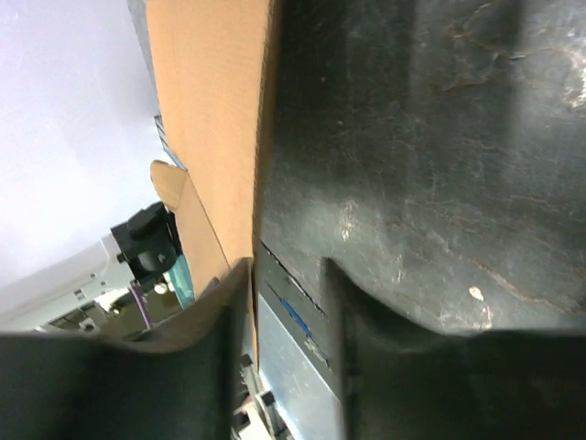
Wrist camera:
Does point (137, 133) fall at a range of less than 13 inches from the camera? no
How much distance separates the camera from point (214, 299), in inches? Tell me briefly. It's roughly 3.9 inches from the lens.
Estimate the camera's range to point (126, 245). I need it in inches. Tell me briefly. I'd estimate 18.4 inches.
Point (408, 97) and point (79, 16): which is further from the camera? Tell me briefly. Point (79, 16) is more distant.
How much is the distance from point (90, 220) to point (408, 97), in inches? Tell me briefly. Looks like 30.8 inches.
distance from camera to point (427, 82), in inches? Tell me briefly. Roughly 5.6 inches.
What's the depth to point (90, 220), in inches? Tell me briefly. That's 30.2 inches.
